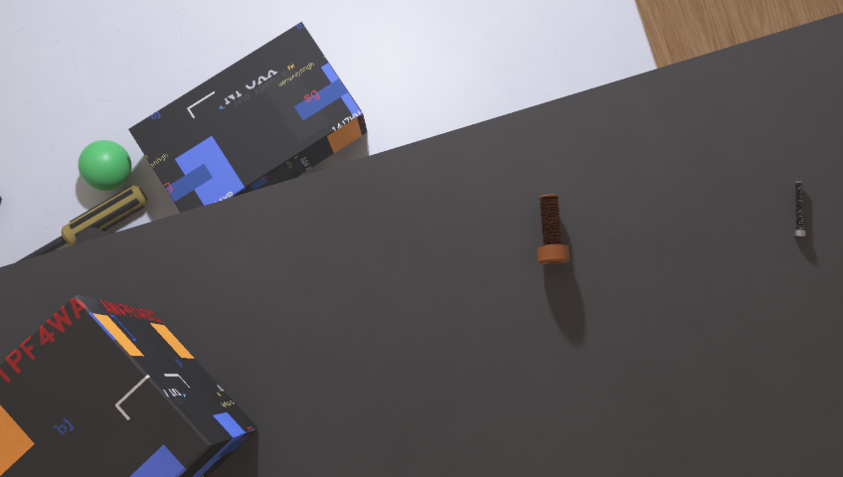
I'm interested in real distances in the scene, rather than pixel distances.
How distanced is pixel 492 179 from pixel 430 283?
50mm

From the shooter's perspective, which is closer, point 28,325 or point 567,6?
point 28,325

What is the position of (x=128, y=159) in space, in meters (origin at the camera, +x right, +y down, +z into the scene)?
(-0.246, -0.066, 0.751)

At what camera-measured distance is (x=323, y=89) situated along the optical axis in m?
0.722

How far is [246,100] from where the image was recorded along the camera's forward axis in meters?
0.721

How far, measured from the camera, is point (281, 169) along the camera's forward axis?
2.380ft

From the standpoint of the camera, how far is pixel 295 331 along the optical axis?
0.358 m

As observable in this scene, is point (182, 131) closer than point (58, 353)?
No

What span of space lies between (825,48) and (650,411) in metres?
0.169

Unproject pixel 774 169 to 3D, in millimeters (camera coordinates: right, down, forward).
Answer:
(145, -28, 367)

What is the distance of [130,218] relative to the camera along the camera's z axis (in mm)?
768

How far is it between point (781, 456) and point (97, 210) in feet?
1.914

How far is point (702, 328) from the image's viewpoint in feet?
1.174

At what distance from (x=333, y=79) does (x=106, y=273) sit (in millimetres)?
393

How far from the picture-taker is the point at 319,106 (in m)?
0.720

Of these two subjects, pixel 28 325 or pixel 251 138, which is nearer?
pixel 28 325

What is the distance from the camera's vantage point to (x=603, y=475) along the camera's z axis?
35.0 cm

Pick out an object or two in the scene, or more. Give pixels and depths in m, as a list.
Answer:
- bolt (551,233): 0.354 m
